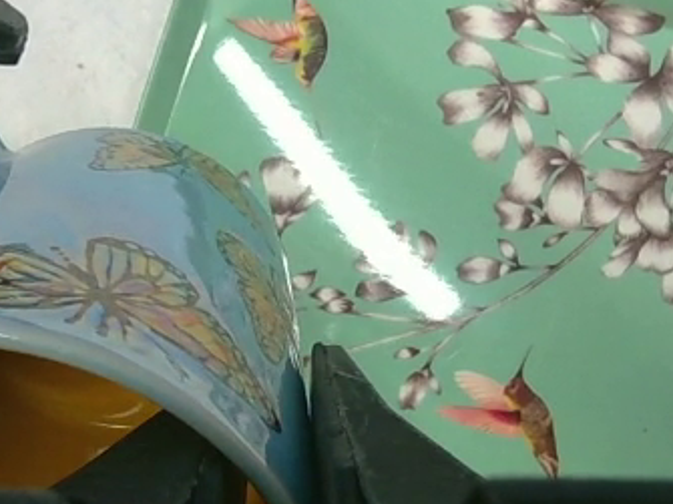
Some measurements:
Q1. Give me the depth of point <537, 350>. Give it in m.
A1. Maybe 0.377 m.

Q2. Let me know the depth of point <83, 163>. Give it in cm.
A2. Roughly 13.7 cm from the viewpoint.

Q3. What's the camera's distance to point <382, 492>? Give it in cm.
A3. Roughly 7.8 cm.

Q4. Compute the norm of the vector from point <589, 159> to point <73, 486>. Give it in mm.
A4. Roughly 342 mm in a straight line.

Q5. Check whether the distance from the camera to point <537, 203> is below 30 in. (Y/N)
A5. Y

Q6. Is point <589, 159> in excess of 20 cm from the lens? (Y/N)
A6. Y

